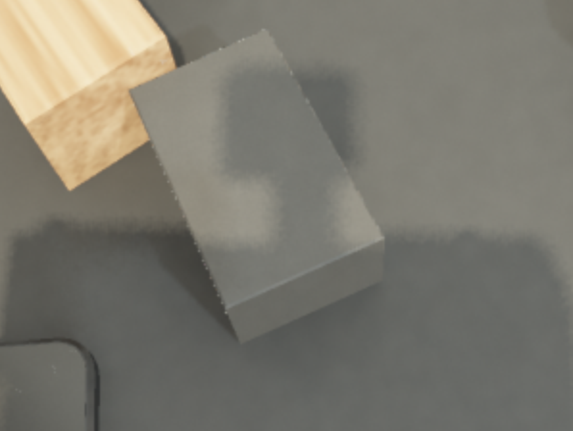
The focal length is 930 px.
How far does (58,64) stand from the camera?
0.233 metres

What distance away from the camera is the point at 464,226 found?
253mm

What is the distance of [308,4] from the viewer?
285mm

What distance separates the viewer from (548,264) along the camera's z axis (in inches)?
9.76

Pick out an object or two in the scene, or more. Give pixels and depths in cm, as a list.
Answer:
- block [260,185]: 22.8 cm

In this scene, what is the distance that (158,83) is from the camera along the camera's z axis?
0.242 meters

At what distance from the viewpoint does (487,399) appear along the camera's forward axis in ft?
0.773
